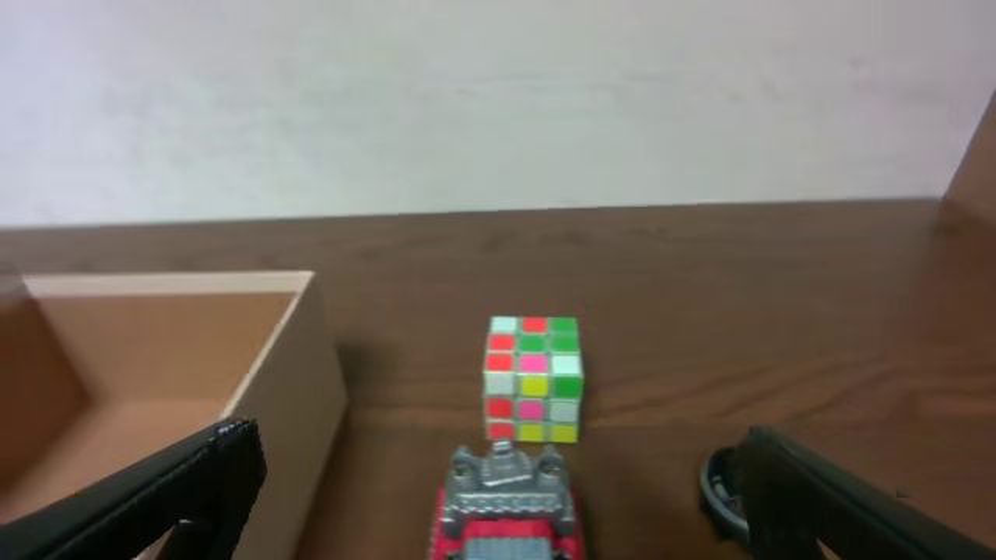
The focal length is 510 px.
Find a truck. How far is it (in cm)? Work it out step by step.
Position in the image: (512, 506)
Opposite edges: (439, 499), (571, 499)
Size in pixels = 571 − 439 = 132 px
Real size ≈ 5.6 cm
Distance from the camera = focal length × real size ÷ size in pixels = 510 × 5.6 ÷ 132 = 21.6 cm
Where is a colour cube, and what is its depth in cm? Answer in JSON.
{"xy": [533, 378], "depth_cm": 28.3}
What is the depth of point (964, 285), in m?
0.44
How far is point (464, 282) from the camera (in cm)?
47.5
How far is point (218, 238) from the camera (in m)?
0.58
